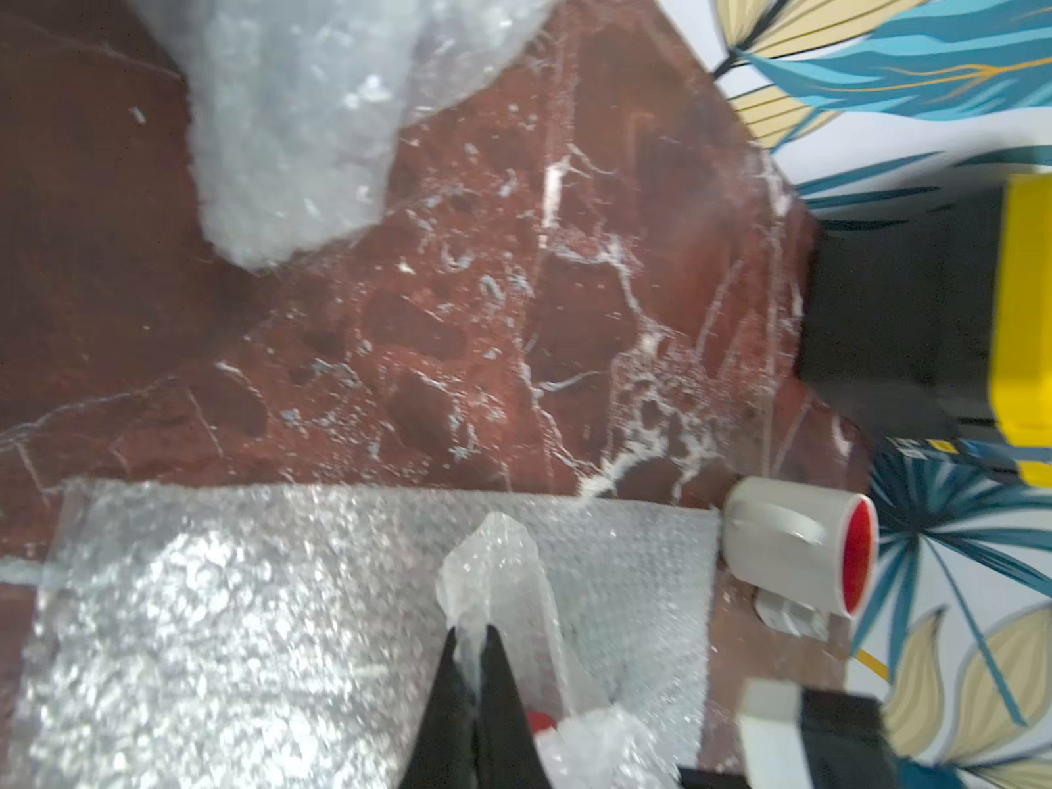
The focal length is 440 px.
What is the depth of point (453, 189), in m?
0.211
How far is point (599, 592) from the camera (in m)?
0.281
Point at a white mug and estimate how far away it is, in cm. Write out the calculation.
Pixel: (799, 532)
Endpoints: (787, 598), (808, 485)
Apparent span = √((808 - 787)² + (598 - 485)²) = 115 px
True span ≈ 8.3 cm
Distance from the camera = focal length · true span / apparent span = 440 · 8.3 / 115 = 31.8 cm
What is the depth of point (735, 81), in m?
0.359
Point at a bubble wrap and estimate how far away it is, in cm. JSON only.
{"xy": [233, 650], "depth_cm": 16.3}
